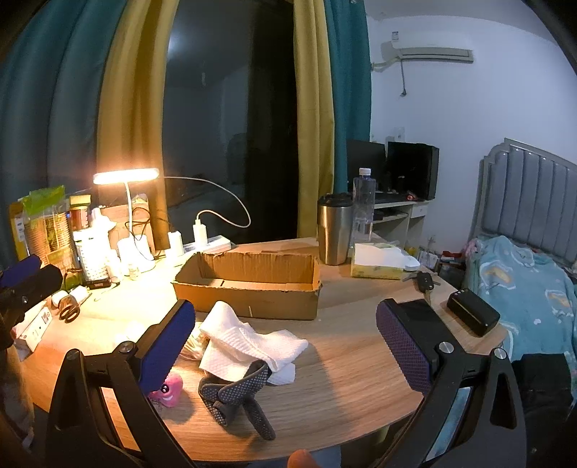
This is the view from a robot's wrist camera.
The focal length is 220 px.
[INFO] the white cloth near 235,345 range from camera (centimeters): 23.3
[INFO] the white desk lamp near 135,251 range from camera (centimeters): 49.5
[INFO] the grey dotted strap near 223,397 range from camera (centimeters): 17.6
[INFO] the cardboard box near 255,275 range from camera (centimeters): 46.5
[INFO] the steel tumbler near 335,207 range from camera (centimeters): 48.5
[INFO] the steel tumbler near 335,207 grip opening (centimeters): 8.1
